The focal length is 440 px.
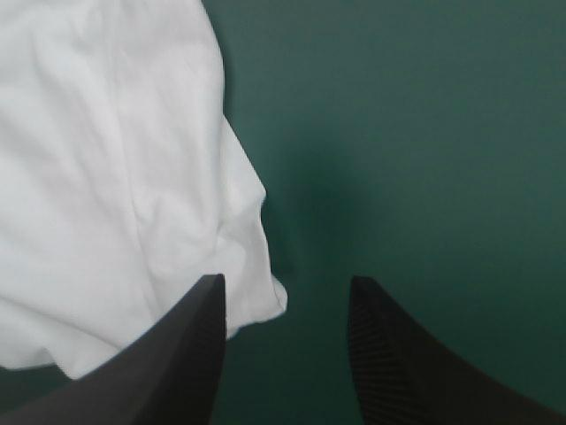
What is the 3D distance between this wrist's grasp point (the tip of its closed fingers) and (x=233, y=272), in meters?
0.14

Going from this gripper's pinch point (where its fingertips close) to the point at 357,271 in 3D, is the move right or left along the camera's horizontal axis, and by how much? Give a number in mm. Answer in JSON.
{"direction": "right", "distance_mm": 44}

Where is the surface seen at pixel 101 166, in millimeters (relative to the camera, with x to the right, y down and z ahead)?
(-112, -15, 271)

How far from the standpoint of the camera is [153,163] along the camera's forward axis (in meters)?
0.27

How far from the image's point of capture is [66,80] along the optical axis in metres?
0.27

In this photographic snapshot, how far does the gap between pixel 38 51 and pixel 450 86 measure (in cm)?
24.7

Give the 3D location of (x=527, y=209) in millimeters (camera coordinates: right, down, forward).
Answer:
(140, 10, 251)

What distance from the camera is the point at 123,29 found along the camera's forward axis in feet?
0.87

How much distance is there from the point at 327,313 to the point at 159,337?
195 millimetres

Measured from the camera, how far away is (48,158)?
0.27 meters

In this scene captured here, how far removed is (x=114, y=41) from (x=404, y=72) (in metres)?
0.17

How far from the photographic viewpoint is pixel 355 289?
11.1 cm

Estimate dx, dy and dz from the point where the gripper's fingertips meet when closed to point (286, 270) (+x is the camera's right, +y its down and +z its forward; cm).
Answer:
(0.2, 1.6, 14.6)

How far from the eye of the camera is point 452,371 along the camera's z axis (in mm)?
75

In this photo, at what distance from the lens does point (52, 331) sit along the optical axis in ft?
0.91

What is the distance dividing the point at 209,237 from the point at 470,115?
0.552 ft

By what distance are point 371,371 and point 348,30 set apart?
0.682ft

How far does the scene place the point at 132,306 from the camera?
0.889ft

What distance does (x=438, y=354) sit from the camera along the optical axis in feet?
0.27

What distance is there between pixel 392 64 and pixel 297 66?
55 mm

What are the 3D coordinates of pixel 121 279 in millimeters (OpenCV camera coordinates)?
(-99, 54, 272)

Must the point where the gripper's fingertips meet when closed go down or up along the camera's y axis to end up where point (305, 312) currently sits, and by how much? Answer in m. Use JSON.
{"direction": "down", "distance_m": 0.042}
